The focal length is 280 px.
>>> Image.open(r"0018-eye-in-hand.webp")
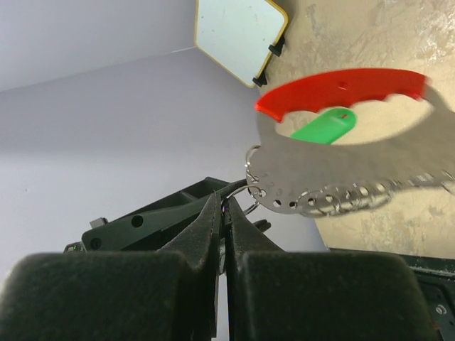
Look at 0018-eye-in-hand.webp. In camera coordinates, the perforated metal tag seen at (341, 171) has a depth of 15.6 cm.
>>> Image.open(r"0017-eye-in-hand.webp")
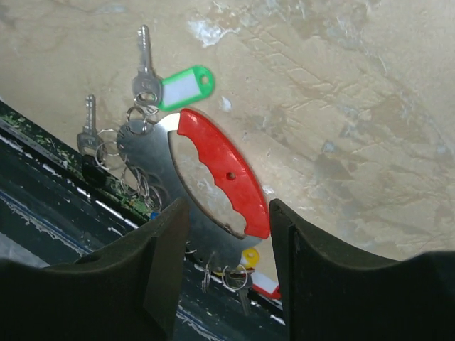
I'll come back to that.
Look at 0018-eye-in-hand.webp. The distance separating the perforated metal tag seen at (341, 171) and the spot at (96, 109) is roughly 80.1 cm.
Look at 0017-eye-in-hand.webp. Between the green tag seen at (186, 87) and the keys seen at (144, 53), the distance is 3.8 cm.
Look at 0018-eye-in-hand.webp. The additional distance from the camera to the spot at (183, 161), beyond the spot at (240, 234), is 70.0 cm.
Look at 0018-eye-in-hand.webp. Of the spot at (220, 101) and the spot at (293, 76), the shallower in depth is the spot at (293, 76).
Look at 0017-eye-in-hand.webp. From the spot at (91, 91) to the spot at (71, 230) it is 14.1 cm.
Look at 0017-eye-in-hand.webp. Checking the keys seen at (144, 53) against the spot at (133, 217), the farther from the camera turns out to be the spot at (133, 217).
